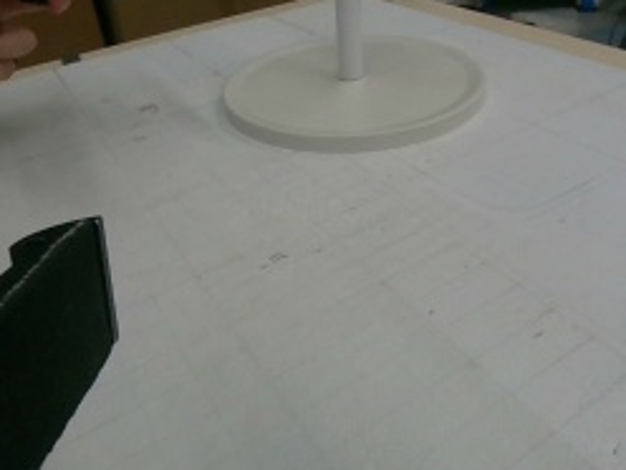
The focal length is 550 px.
nearest to cam (the surface at x=331, y=395|the surface at x=132, y=74) - The surface at x=331, y=395
measured distance the surface at x=132, y=74 to the surface at x=170, y=132 - 14.8 centimeters
the surface at x=304, y=195 depth (from camera) - 32.8 centimeters
depth at the surface at x=407, y=72 - 43.9 centimeters
farther object (the surface at x=170, y=132 | the surface at x=496, y=160) - The surface at x=170, y=132
camera depth of the surface at x=407, y=461 - 19.1 centimeters
